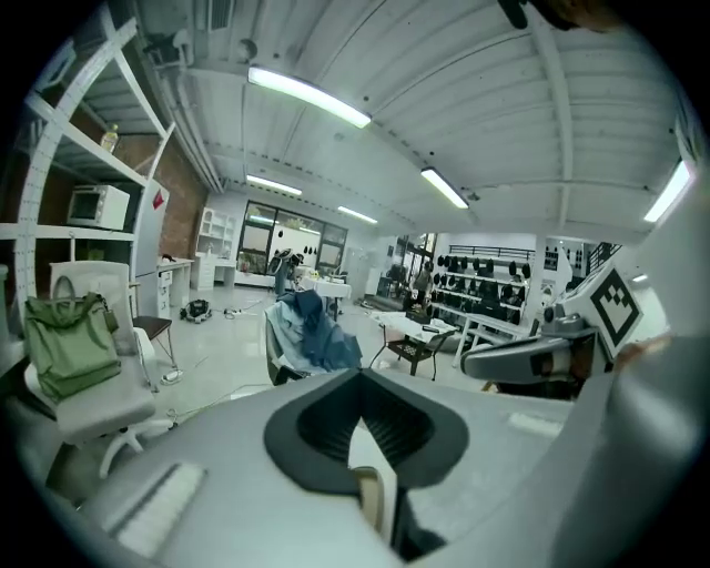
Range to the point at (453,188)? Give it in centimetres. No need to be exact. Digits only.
196
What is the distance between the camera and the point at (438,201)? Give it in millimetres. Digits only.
2955
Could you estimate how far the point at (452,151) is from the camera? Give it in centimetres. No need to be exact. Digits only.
164
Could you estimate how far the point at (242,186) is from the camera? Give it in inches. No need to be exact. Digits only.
141
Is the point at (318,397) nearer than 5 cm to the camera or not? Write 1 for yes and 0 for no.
0
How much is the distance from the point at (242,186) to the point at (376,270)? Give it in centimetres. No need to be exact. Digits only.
438
